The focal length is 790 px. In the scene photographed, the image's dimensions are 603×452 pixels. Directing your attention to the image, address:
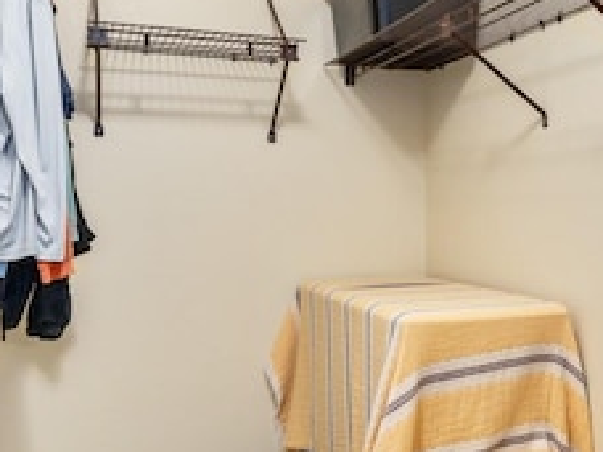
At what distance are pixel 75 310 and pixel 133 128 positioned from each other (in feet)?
2.04

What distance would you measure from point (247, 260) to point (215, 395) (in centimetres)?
48

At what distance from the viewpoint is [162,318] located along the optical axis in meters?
2.90

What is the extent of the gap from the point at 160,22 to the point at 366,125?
79 centimetres

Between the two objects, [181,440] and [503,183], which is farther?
[181,440]

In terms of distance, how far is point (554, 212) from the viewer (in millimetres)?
2115

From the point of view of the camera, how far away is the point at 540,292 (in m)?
2.19

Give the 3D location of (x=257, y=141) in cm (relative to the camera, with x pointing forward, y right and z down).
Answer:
(295, -13, -30)

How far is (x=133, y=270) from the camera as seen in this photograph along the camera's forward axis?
287 centimetres

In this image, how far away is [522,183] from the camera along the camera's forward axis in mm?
2305

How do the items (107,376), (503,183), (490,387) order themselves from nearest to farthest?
(490,387)
(503,183)
(107,376)

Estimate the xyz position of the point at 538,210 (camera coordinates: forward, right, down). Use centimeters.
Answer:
(221, 69, -5)

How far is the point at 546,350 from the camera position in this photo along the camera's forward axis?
1.98 meters

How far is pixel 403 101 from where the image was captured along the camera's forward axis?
307 centimetres

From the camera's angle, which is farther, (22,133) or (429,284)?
(429,284)

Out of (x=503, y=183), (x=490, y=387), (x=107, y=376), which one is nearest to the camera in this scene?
(x=490, y=387)

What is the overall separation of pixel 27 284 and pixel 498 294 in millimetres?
1331

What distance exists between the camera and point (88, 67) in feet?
9.26

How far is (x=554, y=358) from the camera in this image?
198cm

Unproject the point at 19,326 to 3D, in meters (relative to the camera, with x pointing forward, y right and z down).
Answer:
(2.81, -0.84, 0.31)

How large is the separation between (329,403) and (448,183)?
3.02ft

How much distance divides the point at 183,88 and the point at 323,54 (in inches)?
20.0
